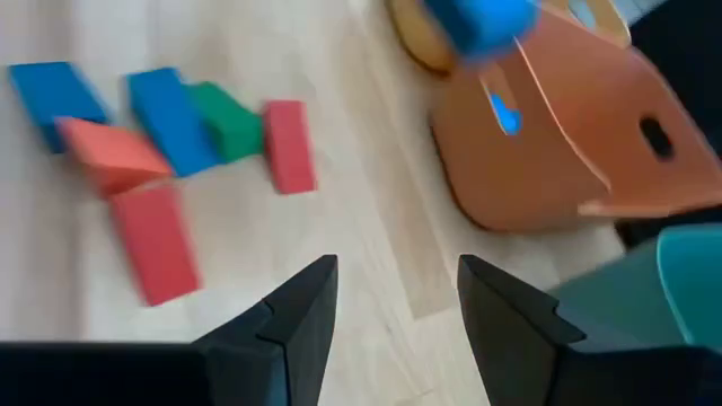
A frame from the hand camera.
<question>Find the gripper displacement, left-right and up-down in the camera view, that aligns it with the blue block at (51, 85). Answer in a sentence.</question>
<answer>To face the blue block at (51, 85) head-on, the hand should translate 18.1 centimetres left and 4.7 centimetres up.</answer>
<question>State the up/down offset of the green block at (234, 123) from the gripper's pointing line in the gripper frame. Answer in a sentence.</question>
<answer>According to the wrist camera, the green block at (234, 123) sits relative to the claw's center line at 2.2 centimetres up.</answer>
<question>Is the green block at (234, 123) left or right of the robot hand? Answer in a sentence.</question>
<answer>Relative to the end effector, the green block at (234, 123) falls on the left.</answer>
<question>To center the gripper on the red block at (147, 208), go left or right? Answer in a sentence.</question>
<answer>The side of the gripper that the red block at (147, 208) is on is the left.</answer>
